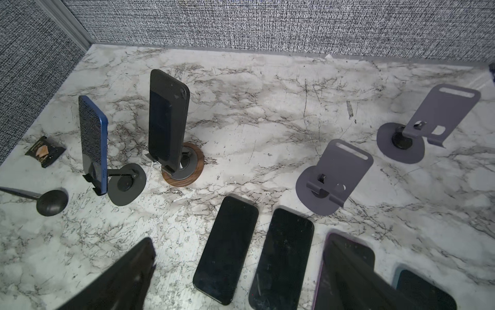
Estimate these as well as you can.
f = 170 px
Query: my fingertips and the round wood-rimmed phone stand at (179,183): how far apart? I need it in cm.
Result: 29.3 cm.
Query: Along the approach vector, what's the offset from the TCP to the blue-edged phone at (93,121)? I need it in cm.
Result: 17.7 cm.
Query: Work out how far left or right the blue-edged phone at (93,121) is from the claw. I need it in cm.
Result: Left by 21.5 cm.
Query: Looking at the wrist camera feed, what's the up/down separation between the blue-edged phone at (93,121) and the gripper's pointing line? I need it in cm.
Result: Up by 1.2 cm.
